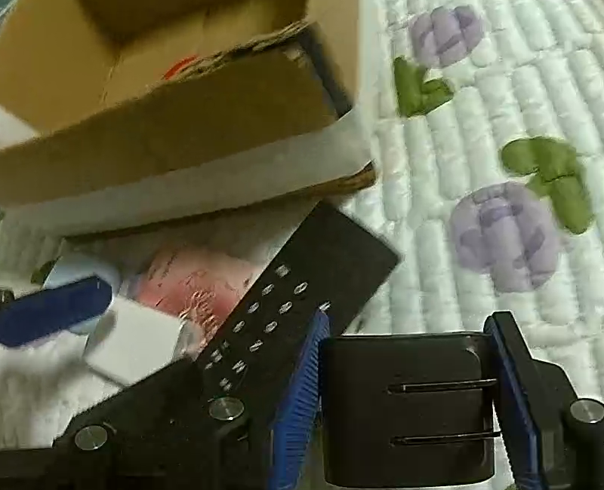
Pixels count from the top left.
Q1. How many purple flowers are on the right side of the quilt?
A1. Two purple flowers.

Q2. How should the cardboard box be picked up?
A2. Grip one of its upright side walls gently so the cardboard doesn't crush or tear.

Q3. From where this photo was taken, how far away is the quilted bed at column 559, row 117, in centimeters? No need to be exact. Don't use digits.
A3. Seventeen centimetres.

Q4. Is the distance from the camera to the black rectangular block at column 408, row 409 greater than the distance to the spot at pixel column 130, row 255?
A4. Nope.

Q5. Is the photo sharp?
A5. No, it looks soft and grainy, with some blur.

